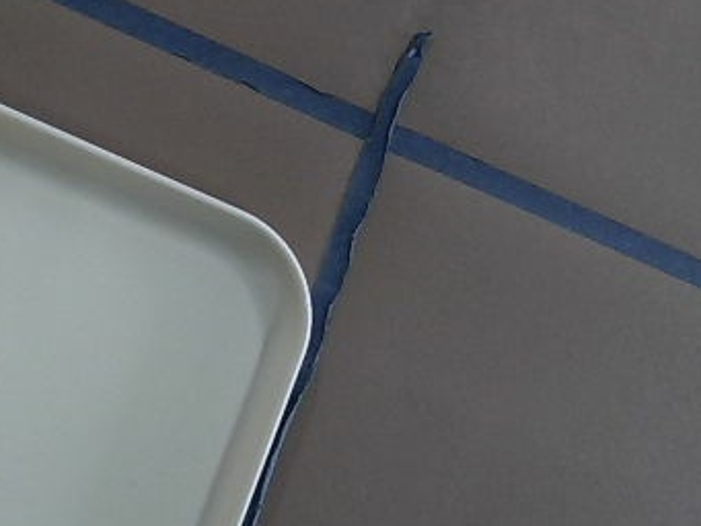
Operator: Estimate how far from the lens the point at x=403, y=218 is. I need it in millimetres. A rough figure will do.
Robot: 330 mm
Operator: what is distance between the point at x=35, y=255 and the point at x=171, y=163
I need it in millimetres. A rough figure will do.
Robot: 53 mm
Operator: The point at x=648, y=409 nearer to the lens than the point at x=171, y=163? Answer yes or no.
Robot: no
Operator: Which sits further from the lens, the point at x=35, y=255 or the point at x=695, y=107?
Robot: the point at x=695, y=107
Operator: Distance of the point at x=640, y=356 from the lens (millimetres)? A rough figure will do.
Robot: 356 mm
Operator: For the log: distance between the point at x=640, y=356 and the point at x=403, y=218 (millimetres)? A rough figure will do.
Robot: 102 mm
